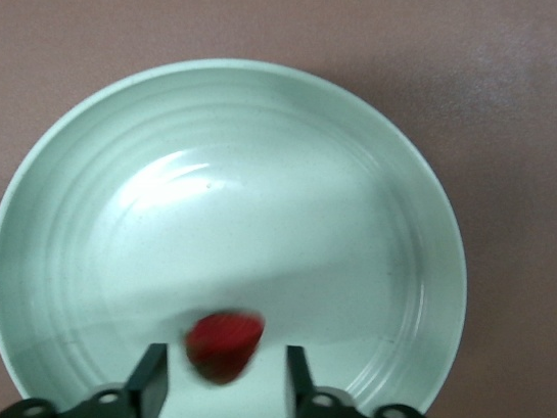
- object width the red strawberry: 3.0 centimeters
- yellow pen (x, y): no yellow pen in this image
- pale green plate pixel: 63,186
